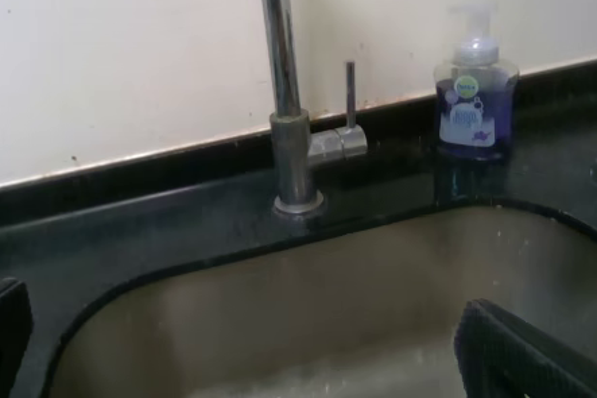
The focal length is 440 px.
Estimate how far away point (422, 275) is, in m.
0.445
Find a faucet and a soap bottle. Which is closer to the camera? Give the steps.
Faucet: at (303, 150), depth ≈ 42.4 cm
Soap bottle: at (475, 78), depth ≈ 48.4 cm
Comparison: 42.4 < 48.4
Closer: faucet
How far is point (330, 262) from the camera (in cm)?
42.0
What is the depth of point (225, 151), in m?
0.515
